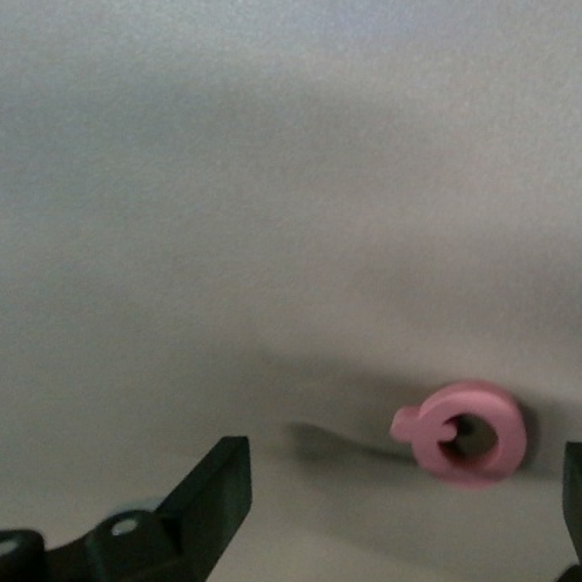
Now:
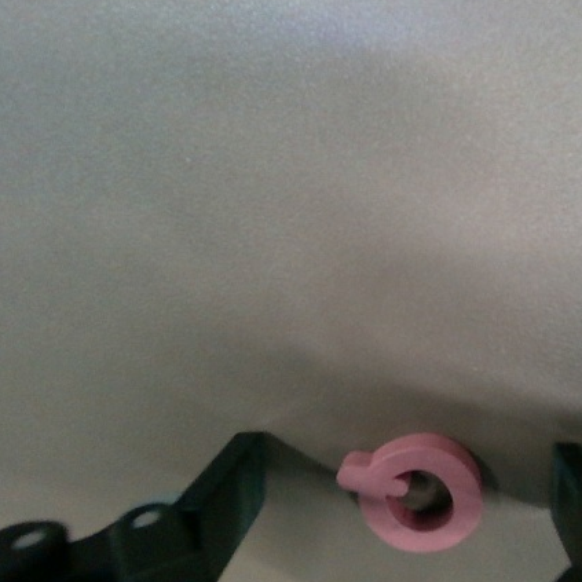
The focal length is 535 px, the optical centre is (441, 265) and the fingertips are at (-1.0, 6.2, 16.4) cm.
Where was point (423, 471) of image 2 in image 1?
[468, 413]
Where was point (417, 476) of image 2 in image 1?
[464, 419]
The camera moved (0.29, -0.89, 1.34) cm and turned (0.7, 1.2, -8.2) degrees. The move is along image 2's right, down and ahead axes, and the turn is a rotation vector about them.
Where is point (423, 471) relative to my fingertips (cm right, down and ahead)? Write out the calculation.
Same point in image 1: (468, 413)
Lens distortion: small
Without the rotation = (468, 413) rotated by (-0.7, -1.2, 8.2) degrees = (435, 422)
Shift in y = 422 - 471 = -49 px
Pixels from centre = 422 - 265 = 157 px
Depth = (focal length · move down - pixels from centre · move ahead) / shift = (535 · (-0.89) - 157 · 1.34) / (-49) = (-476.15 - 210.38) / (-49) = -686.53 / (-49) = 14.0 cm
Right of the camera = (x - centre x) · depth / focal length = (423 - 441) · 14.0 / 535 = -0.5 cm
Down from the camera = (y - centre y) · depth / focal length = (471 - 265) · 14.0 / 535 = 5.4 cm
From the fingertips = (right, down, depth) - fingertips = (-0.5, 5.4, 14.0) - (-1.0, 6.2, 16.4) = (0.5, -0.8, -2.4) cm
Between the fingers? maybe
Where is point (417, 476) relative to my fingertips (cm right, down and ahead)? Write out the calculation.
Same point in image 1: (464, 419)
Lens distortion: small
Without the rotation = (464, 419) rotated by (-0.7, -1.2, 8.2) degrees = (430, 427)
Shift in y = 427 - 476 = -49 px
Pixels from centre = 427 - 265 = 162 px
Depth = (focal length · move down - pixels from centre · move ahead) / shift = (535 · (-0.89) - 162 · 1.34) / (-49) = (-476.15 - 217.08) / (-49) = -693.23 / (-49) = 14.1 cm
Right of the camera = (x - centre x) · depth / focal length = (417 - 441) · 14.1 / 535 = -0.6 cm
Down from the camera = (y - centre y) · depth / focal length = (476 - 265) · 14.1 / 535 = 5.6 cm
From the fingertips = (right, down, depth) - fingertips = (-0.6, 5.6, 14.1) - (-1.0, 6.2, 16.4) = (0.4, -0.6, -2.3) cm
Between the fingers? yes
